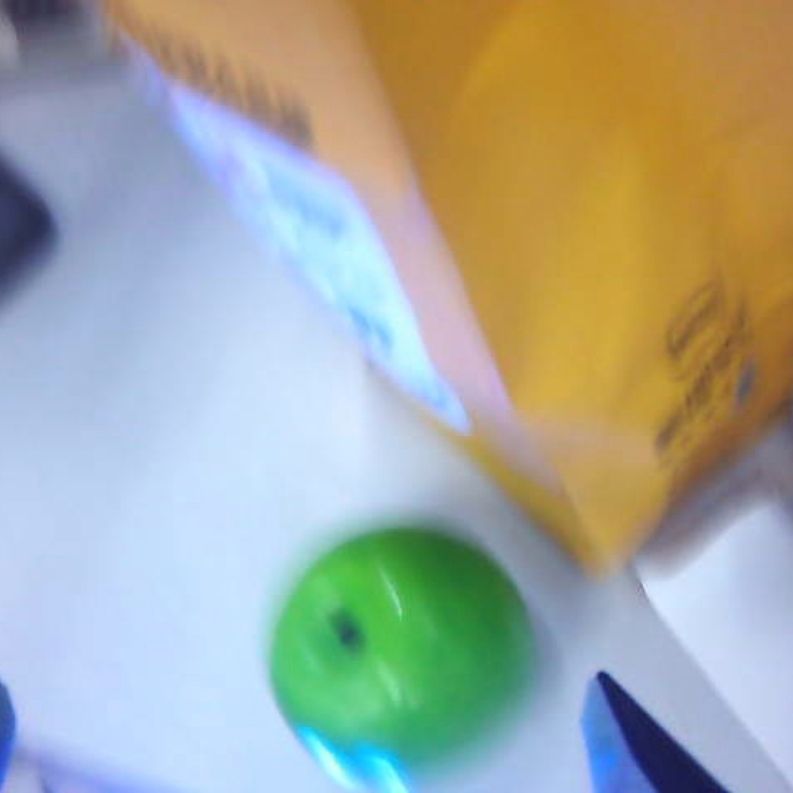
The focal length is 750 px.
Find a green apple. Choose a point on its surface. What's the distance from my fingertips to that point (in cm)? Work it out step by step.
Where the fingertips would meet: at (297, 686), depth ≈ 9.6 cm
Green apple: at (403, 645), depth ≈ 20.9 cm
Ahead = object depth - fingertip depth = 20.9 - 9.6 = 11.3 cm
Right of the fingertips ≈ 1.9 cm
Down from the fingertips ≈ 3.2 cm
Total distance = √(ahead² + right² + down²) = √(11.3² + 1.9² + 3.2²) = 11.9 cm
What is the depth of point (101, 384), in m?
0.394
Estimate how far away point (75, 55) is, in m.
0.516
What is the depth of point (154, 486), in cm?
34.9
